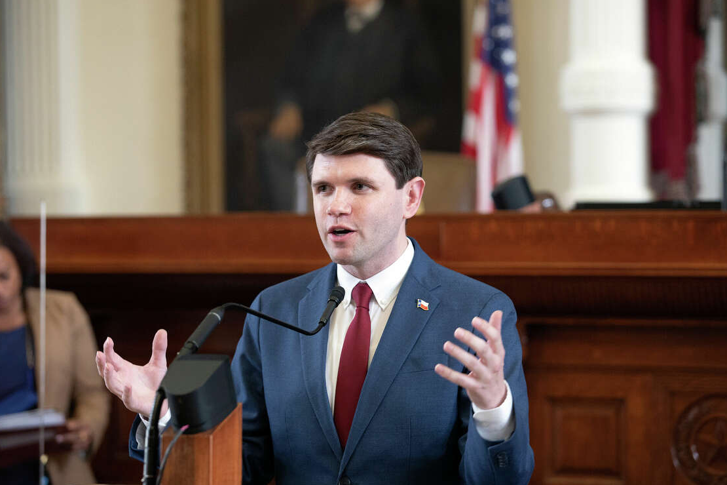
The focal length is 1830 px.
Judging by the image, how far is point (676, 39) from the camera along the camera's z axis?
12679mm

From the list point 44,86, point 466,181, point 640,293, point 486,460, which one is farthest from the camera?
point 44,86

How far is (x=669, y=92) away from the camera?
12922 mm

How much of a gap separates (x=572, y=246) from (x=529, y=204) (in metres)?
0.89

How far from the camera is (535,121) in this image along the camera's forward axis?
14.4 metres

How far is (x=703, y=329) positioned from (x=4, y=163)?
9553 millimetres

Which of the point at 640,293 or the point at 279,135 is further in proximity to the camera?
the point at 279,135

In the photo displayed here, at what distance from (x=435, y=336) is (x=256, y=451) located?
0.53 metres

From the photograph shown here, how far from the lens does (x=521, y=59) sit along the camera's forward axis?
47.6ft

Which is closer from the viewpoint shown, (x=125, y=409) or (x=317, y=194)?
(x=317, y=194)

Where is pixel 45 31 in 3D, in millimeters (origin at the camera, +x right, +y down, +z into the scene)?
(-2519, -1668, 14463)

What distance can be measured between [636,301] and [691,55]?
7118mm

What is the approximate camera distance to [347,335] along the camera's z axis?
414 cm

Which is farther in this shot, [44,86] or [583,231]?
[44,86]

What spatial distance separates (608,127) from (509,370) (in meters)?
7.97

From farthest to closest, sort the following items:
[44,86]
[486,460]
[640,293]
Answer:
[44,86]
[640,293]
[486,460]

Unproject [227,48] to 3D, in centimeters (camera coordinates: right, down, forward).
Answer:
(-116, -165, 1560)

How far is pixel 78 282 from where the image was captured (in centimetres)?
703

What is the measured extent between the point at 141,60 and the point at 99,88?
734 mm

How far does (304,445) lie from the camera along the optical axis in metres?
4.10

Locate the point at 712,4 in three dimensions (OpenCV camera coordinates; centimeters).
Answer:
(232, -158, 1217)

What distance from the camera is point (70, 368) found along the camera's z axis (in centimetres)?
672

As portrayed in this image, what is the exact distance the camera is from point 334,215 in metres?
3.95
